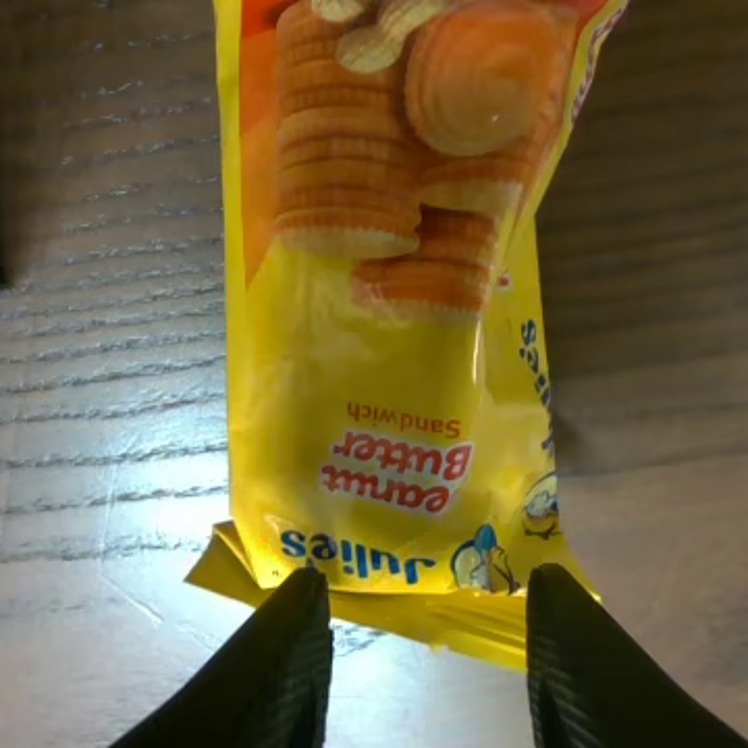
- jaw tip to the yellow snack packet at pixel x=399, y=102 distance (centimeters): 7
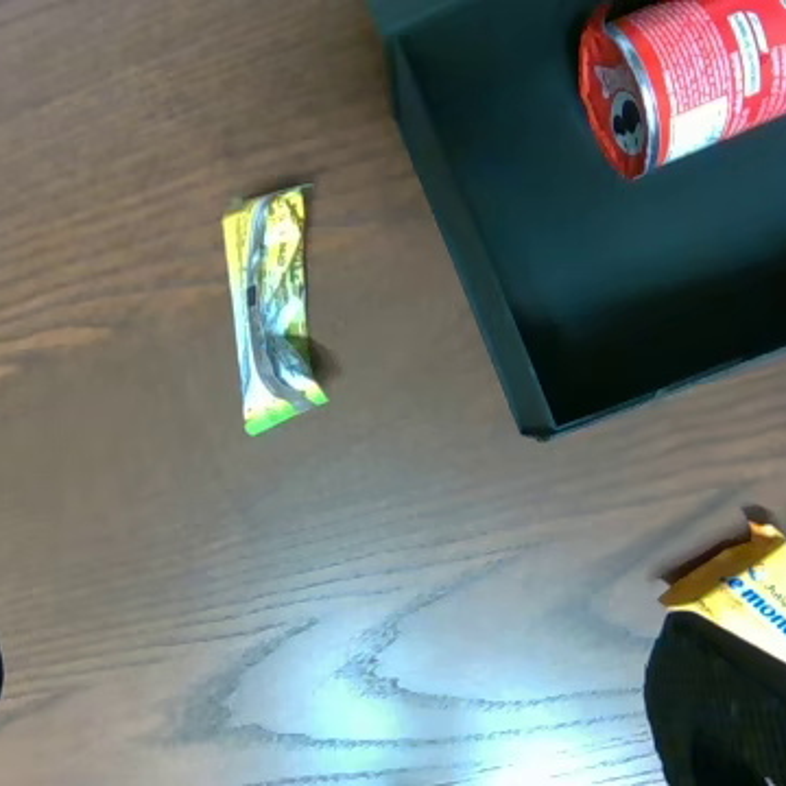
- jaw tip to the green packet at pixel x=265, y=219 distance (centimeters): 28
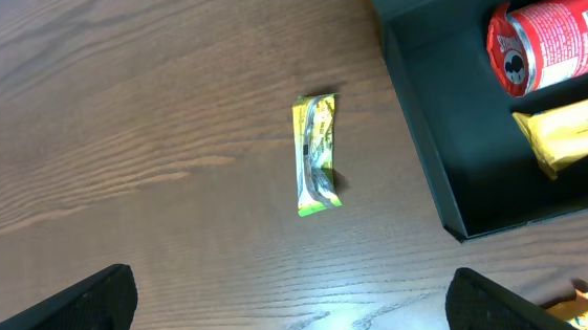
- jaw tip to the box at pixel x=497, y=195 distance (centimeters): 29
